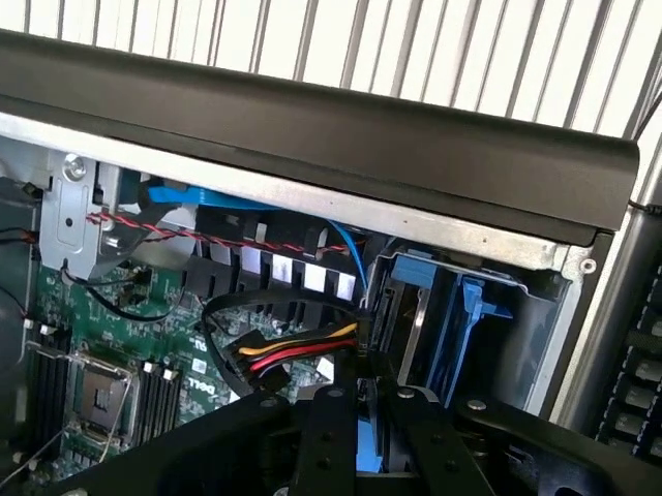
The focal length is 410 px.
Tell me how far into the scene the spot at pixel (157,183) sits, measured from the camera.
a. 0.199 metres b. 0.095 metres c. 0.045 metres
a
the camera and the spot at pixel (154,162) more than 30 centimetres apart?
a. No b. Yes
a
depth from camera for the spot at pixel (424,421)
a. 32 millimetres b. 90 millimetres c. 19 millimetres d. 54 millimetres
b
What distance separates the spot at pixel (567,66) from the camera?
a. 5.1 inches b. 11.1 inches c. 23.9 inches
b
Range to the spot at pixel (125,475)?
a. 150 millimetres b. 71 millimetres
b
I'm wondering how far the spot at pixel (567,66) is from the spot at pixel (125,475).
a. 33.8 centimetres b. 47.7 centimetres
a
